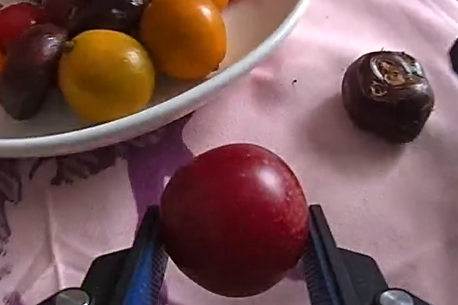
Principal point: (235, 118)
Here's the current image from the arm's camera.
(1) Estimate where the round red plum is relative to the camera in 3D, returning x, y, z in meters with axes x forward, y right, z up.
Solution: (0.103, 0.001, -0.026)
